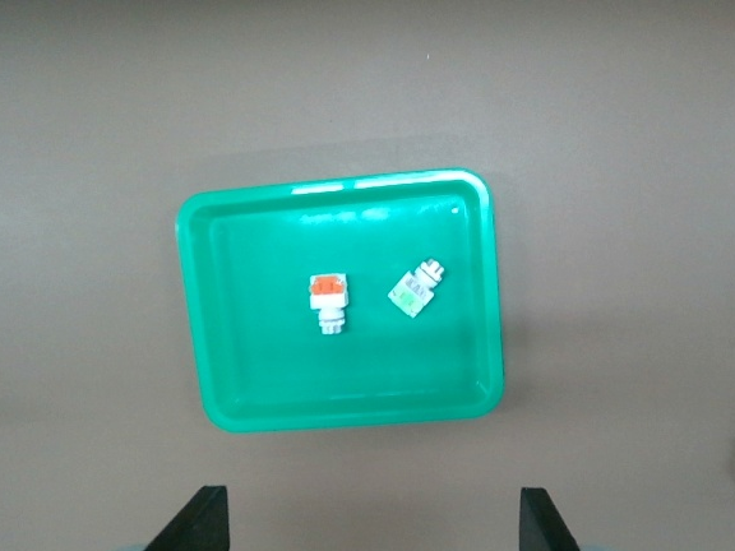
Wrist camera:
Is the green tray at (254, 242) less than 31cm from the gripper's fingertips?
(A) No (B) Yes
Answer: A
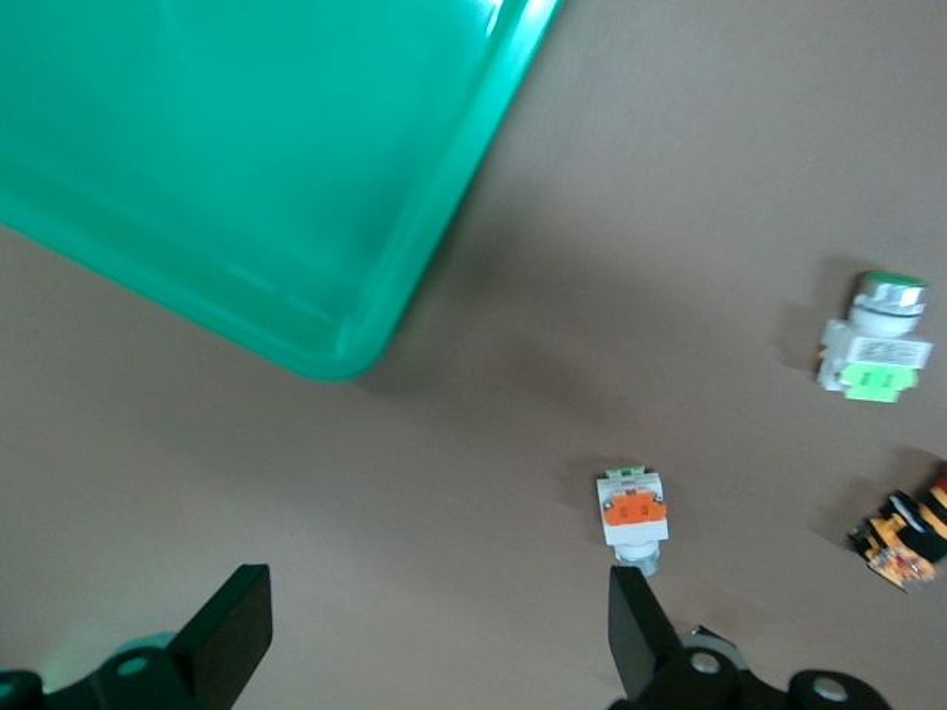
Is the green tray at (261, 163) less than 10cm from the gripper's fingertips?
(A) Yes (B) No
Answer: B
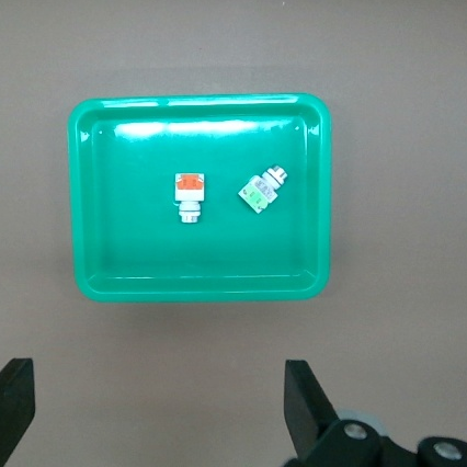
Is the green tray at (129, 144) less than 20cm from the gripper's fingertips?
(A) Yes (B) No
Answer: B
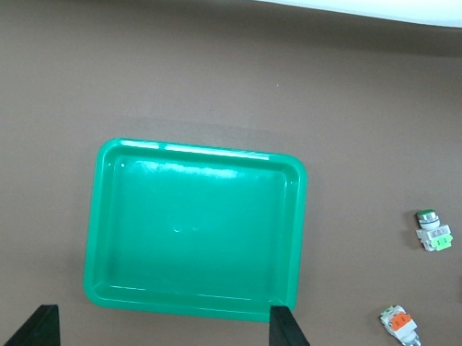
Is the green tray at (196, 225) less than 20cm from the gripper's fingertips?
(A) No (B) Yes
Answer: A
